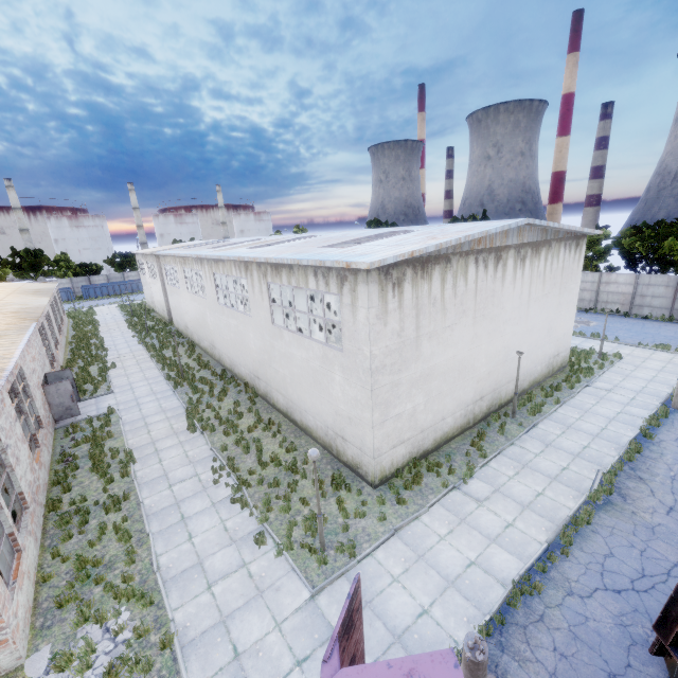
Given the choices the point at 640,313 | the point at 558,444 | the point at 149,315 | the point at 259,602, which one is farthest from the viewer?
the point at 149,315

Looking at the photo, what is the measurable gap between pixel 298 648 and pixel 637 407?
59.2ft

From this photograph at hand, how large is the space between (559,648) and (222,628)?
7667mm

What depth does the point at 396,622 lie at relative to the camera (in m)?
8.09

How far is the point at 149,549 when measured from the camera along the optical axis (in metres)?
10.4

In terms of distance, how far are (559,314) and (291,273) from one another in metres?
15.3

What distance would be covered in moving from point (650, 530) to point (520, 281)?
10.00m

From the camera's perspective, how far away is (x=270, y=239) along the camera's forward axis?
83.7ft

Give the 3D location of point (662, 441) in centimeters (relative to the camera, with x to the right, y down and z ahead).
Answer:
(1325, 418, 1388)

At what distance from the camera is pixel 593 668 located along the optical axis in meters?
7.04

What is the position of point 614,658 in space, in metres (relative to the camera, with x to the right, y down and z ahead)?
(5.84, 6.76, 7.18)

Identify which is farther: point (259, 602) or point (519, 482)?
point (519, 482)

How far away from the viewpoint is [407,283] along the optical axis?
1105 cm

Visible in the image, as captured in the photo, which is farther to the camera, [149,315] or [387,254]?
[149,315]

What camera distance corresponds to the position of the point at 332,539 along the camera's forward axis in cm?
1038

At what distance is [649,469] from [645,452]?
1.15m

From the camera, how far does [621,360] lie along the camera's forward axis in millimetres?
21750

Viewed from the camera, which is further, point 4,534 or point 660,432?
point 660,432

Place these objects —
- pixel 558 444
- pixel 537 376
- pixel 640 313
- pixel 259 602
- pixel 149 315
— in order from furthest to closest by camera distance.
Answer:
1. pixel 149 315
2. pixel 640 313
3. pixel 537 376
4. pixel 558 444
5. pixel 259 602

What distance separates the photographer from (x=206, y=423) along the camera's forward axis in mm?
16797

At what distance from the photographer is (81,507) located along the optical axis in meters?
12.0

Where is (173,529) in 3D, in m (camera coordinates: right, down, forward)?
(-5.44, 6.24, 11.12)

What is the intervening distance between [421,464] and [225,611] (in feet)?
25.5
